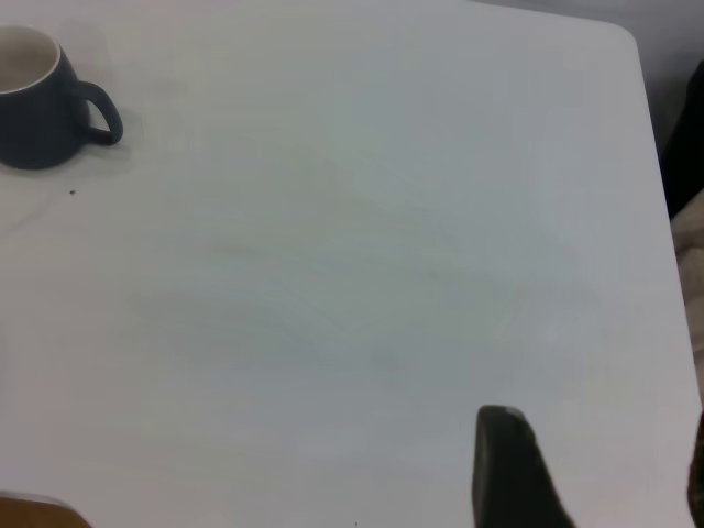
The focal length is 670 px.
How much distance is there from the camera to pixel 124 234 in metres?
0.54

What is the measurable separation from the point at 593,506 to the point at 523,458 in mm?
416

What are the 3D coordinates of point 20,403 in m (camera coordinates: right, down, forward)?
(-0.224, 0.092, 0.465)

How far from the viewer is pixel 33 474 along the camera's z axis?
1.453 ft

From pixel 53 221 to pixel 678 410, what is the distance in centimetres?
50.7

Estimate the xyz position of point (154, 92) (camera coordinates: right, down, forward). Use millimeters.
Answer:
(-176, -163, 620)

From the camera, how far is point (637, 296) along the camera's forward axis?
1.838ft

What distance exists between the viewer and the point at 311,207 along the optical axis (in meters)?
0.57

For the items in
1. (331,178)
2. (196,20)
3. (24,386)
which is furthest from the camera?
(196,20)

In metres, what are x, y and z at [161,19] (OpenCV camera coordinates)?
(-0.183, -0.249, 0.669)

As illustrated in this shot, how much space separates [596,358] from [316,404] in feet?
0.73

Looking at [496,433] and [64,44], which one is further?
[64,44]

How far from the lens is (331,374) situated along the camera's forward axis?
19.61 inches

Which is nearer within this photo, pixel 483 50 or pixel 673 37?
pixel 483 50

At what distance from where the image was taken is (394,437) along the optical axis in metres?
0.48

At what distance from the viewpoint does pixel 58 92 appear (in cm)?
51.0

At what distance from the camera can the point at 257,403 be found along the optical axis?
48.2 cm

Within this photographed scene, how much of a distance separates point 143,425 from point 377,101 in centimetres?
36.5

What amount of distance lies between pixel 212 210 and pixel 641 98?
1.461 feet

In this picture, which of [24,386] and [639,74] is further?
[639,74]

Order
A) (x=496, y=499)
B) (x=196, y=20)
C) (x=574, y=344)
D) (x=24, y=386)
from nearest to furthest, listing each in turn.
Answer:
(x=496, y=499) → (x=24, y=386) → (x=574, y=344) → (x=196, y=20)

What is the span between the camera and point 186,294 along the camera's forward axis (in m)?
0.52

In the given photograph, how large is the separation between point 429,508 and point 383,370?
0.337 ft
